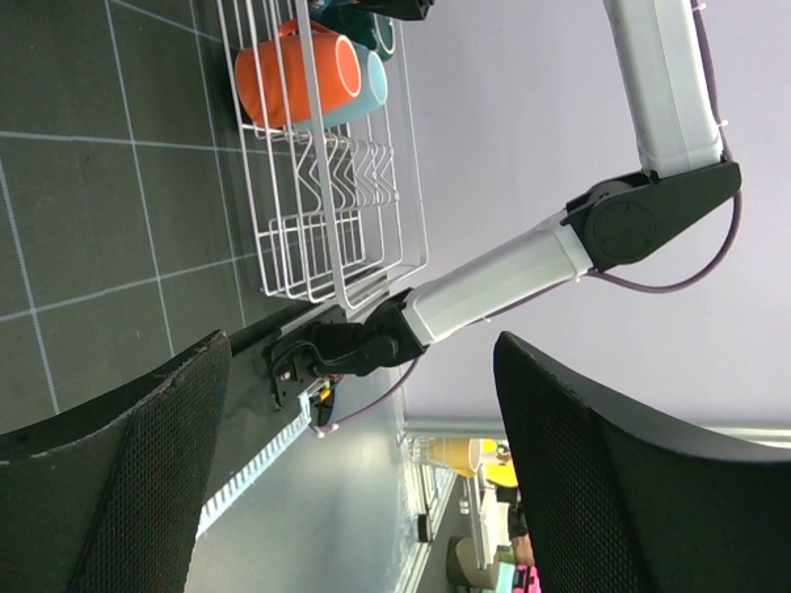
[request] How far is it from the fingertips to the orange cup? Answer in metres. Reply in plain English.
[reply] Close to 0.386 m.
